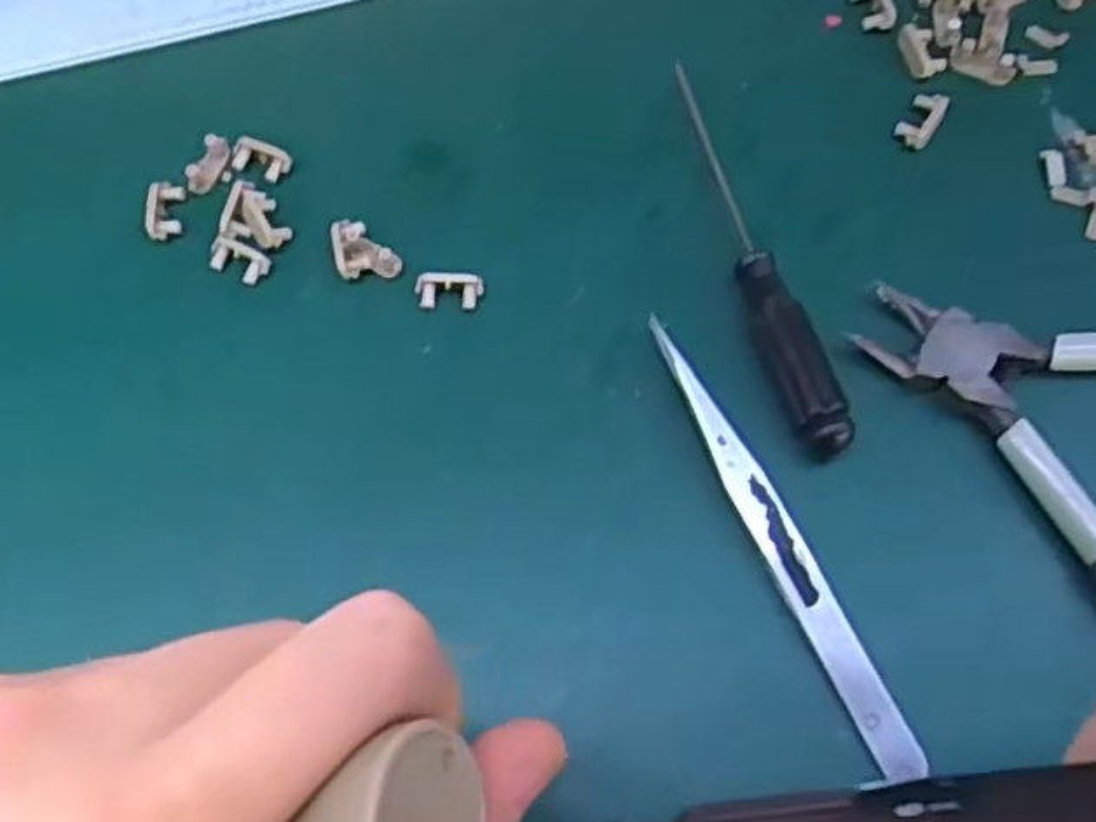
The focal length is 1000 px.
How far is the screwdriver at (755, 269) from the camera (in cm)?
28.5
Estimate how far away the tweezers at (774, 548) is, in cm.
25.5
